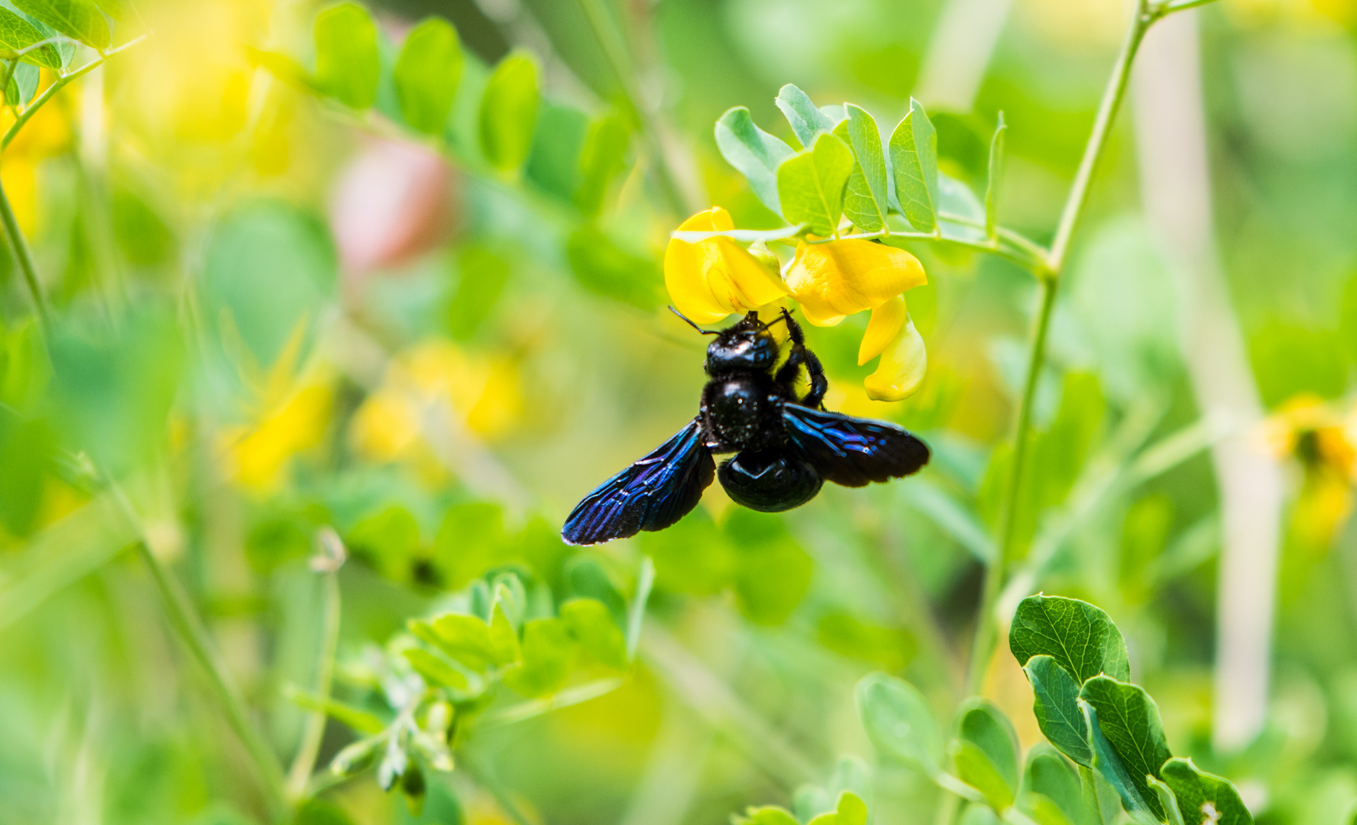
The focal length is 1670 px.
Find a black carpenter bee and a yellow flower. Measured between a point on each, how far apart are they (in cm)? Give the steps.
Black carpenter bee: pixel (756, 440), depth ~ 18.8 cm
Yellow flower: pixel (859, 291), depth ~ 16.8 cm
Difference in the image plane ~ 1.8 cm
Depth difference = 18.8 - 16.8 = 2.0 cm
Distance = sqrt(difference in the image plane**2 + depth difference**2) = sqrt(1.8**2 + 2.0**2) = 2.7 cm
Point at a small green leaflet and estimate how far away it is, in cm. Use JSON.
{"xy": [916, 167], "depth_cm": 16.4}
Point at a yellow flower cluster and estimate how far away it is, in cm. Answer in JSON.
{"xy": [811, 285], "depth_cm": 16.9}
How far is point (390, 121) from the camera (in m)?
0.228
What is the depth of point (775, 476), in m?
0.183
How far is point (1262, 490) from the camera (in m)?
0.273
